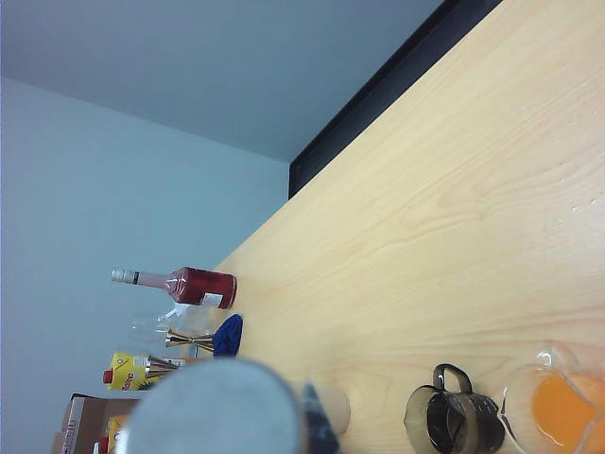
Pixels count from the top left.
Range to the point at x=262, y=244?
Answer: 38.4 inches
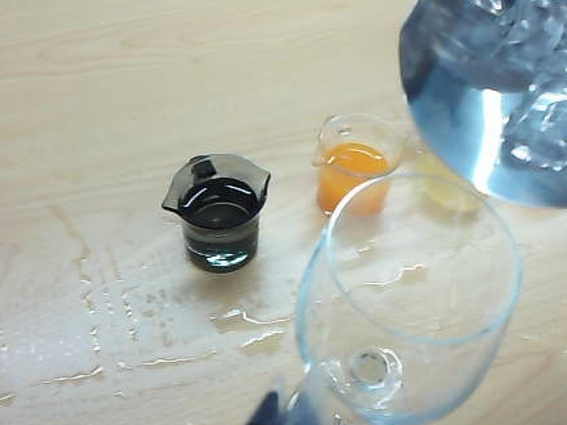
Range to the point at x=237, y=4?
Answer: 23.0 inches
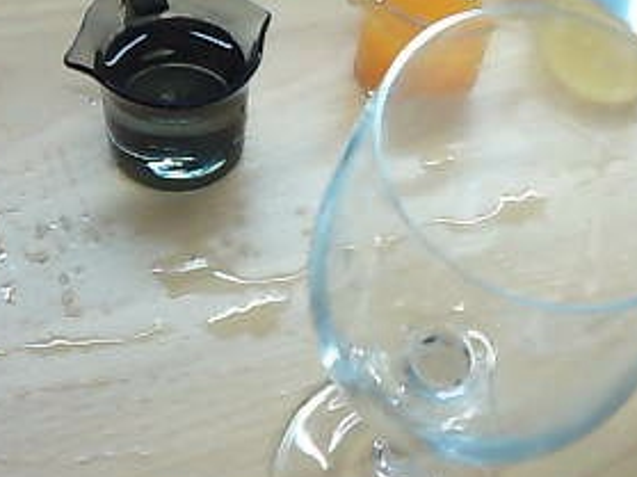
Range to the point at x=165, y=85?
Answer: 14.0 inches
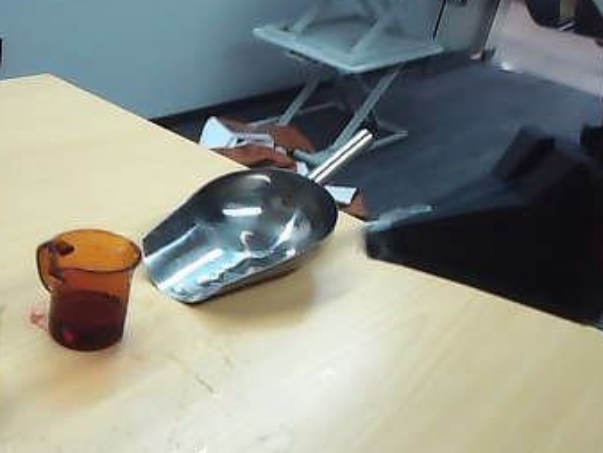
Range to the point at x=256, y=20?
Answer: 127.6 inches
